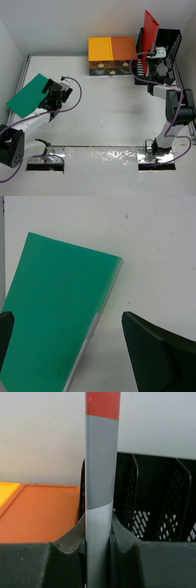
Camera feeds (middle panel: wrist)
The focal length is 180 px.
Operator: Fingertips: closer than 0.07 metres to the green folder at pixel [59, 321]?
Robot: no
